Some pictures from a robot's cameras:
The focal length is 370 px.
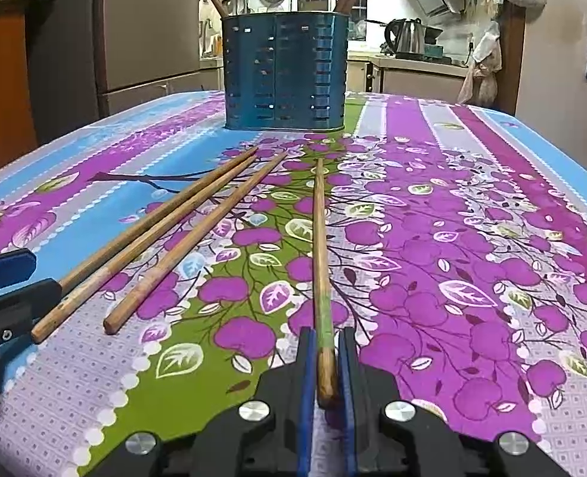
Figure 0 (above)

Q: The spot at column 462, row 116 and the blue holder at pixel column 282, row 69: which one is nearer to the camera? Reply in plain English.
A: The blue holder at pixel column 282, row 69, by the look of it.
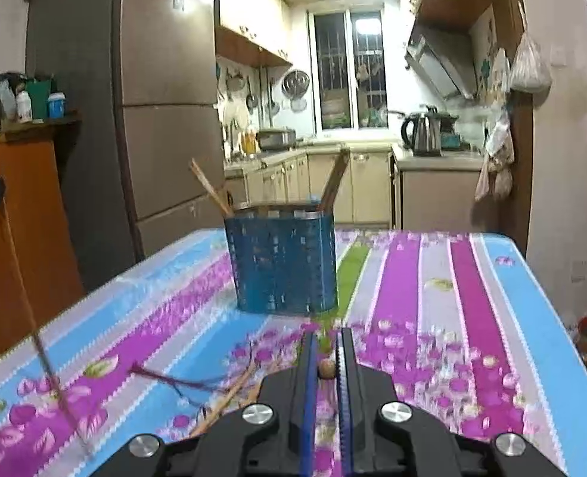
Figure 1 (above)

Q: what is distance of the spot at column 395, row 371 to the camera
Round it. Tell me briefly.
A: Estimated at 35 centimeters.
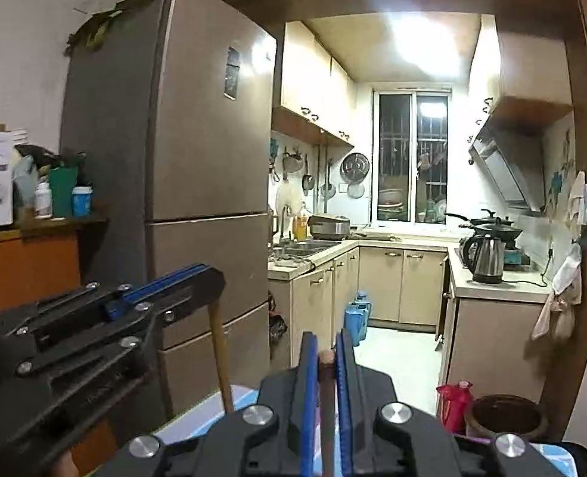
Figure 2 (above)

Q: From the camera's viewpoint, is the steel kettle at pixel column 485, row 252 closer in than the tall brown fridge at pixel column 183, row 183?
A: No.
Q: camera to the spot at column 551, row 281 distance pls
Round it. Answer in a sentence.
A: The camera is 156 centimeters from the spot at column 551, row 281.
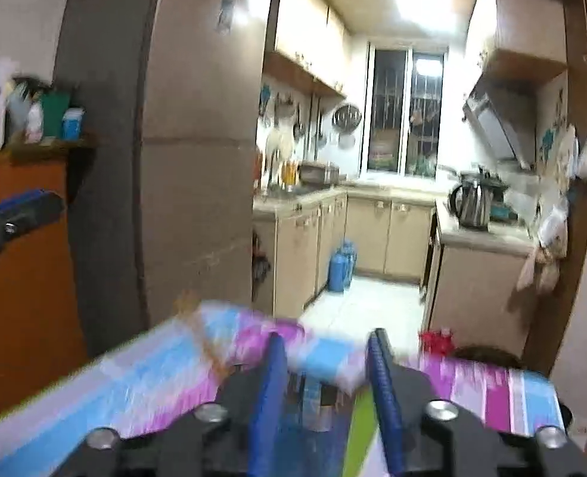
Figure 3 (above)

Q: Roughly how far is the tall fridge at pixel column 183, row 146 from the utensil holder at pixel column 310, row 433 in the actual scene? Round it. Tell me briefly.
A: Best guess: 90 centimeters.
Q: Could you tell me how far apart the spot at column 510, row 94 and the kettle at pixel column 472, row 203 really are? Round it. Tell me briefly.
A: Best guess: 87 centimeters.
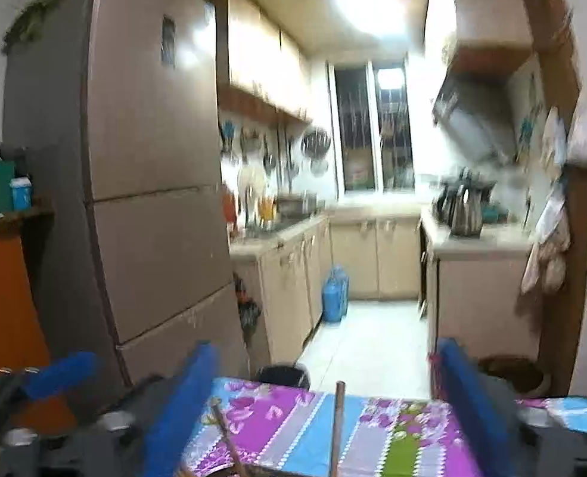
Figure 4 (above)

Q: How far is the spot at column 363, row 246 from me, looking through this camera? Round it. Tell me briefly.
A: Depth: 304 centimeters.
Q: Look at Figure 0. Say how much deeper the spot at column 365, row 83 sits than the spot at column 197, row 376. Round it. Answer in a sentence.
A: Depth difference is 272 centimeters.
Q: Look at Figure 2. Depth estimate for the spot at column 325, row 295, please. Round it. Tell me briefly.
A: Estimated at 234 centimeters.
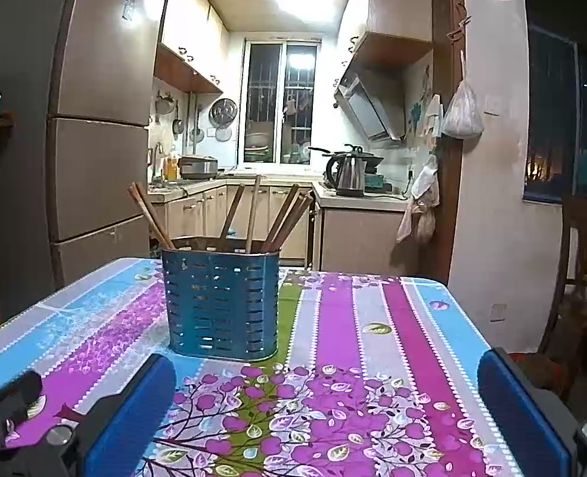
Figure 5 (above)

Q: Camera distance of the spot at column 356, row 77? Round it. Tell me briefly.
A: 228 centimeters or so.
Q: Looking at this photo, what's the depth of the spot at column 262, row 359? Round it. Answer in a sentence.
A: I'd say 45 centimeters.
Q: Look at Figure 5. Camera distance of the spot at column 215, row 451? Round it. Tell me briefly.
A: Looks like 29 centimeters.
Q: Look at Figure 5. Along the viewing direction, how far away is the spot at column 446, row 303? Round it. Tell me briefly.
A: About 65 centimeters.
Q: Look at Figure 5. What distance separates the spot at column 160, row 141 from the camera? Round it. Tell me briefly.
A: Around 289 centimeters.
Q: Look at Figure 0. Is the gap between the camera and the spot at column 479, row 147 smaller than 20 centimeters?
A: No.
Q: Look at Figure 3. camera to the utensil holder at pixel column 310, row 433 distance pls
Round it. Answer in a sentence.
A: That's 31 centimeters.
